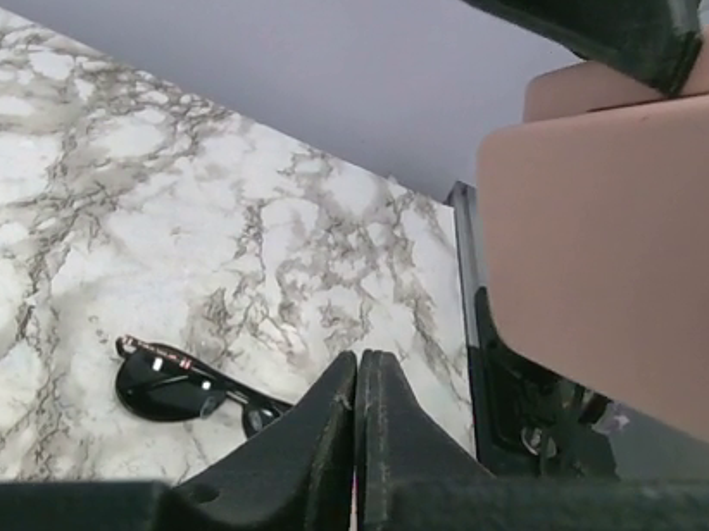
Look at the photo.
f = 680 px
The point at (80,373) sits 39.3 centimetres from the camera.
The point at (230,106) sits 77.5 centimetres from the camera.
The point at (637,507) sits 3.2 centimetres from the camera.
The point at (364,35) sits 72.4 centimetres from the camera.
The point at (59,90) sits 62.2 centimetres from the camera.
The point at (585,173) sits 16.2 centimetres from the camera.
